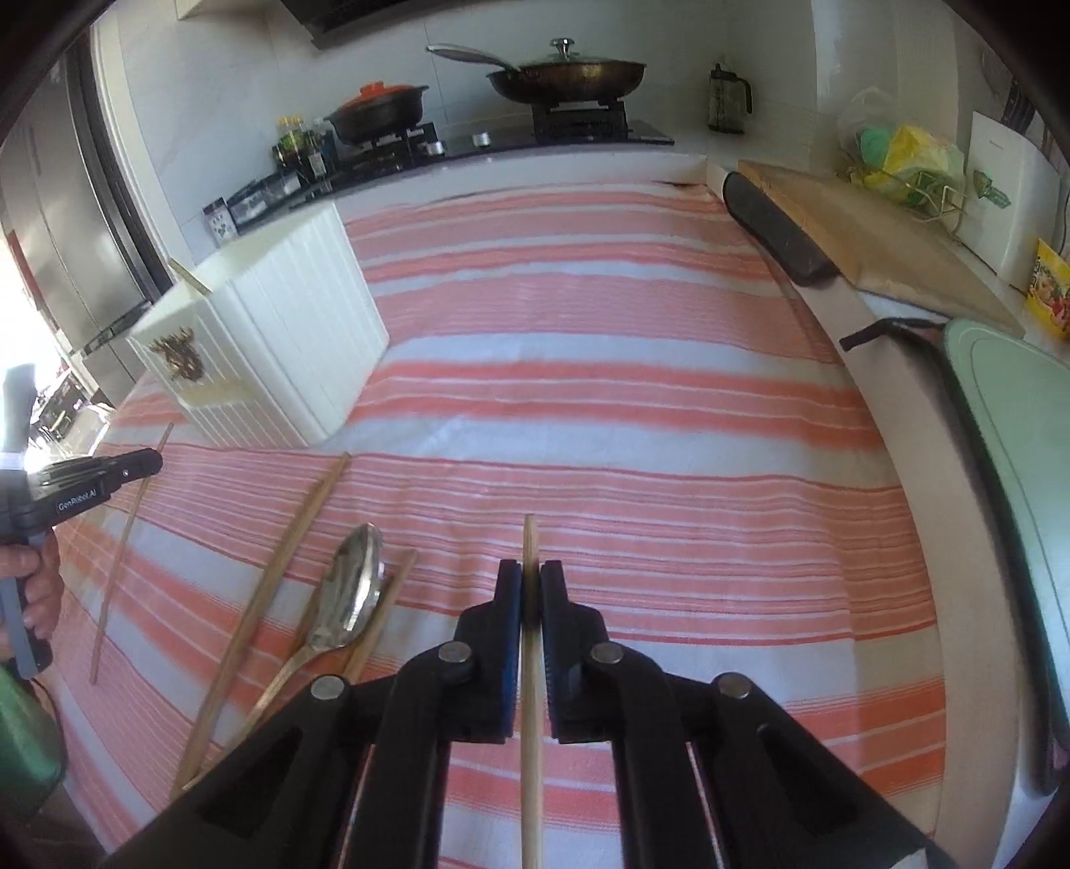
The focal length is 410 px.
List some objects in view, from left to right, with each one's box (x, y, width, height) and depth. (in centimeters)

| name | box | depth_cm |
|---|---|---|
| white knife block | [129, 203, 260, 245] | 19.3 |
| metal spoon | [222, 523, 163, 233] | 16.0 |
| black gas stove | [237, 100, 437, 133] | 68.9 |
| glass seasoning bottle | [302, 130, 26, 50] | 79.3 |
| glass seasoning bottle | [312, 118, 26, 55] | 79.7 |

